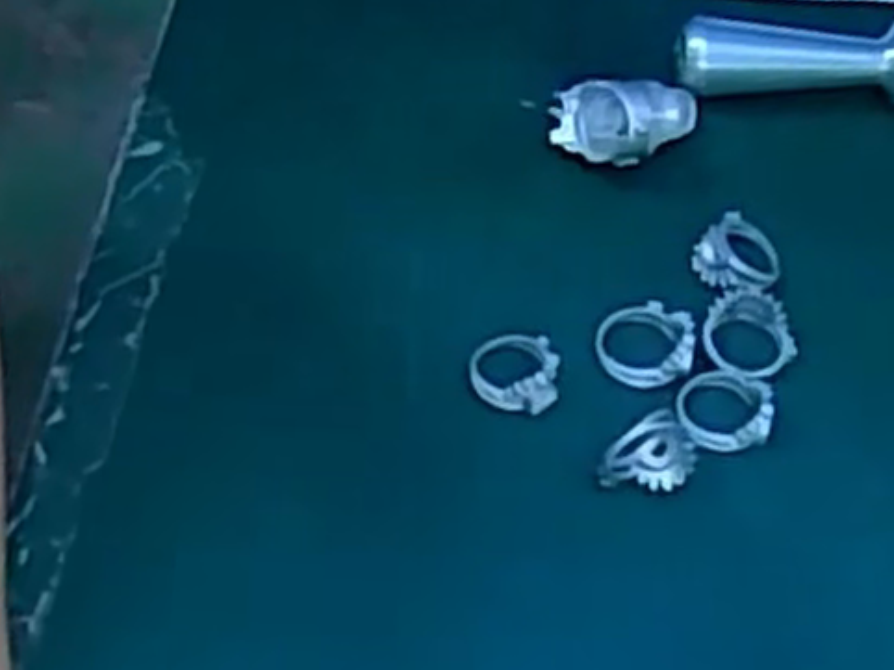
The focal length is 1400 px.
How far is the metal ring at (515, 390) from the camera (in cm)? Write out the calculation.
Opposite edges: (467, 374), (558, 374)
True span ≈ 2.2 cm
Span in pixels = 558 - 467 = 91 px
Distance from the camera = focal length × true span / span in pixels = 1400 × 2.2 / 91 = 33.8 cm
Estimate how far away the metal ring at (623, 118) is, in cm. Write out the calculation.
Opposite edges: (548, 113), (698, 113)
True span ≈ 4.1 cm
Span in pixels = 698 - 548 = 150 px
Distance from the camera = focal length × true span / span in pixels = 1400 × 4.1 / 150 = 38.3 cm
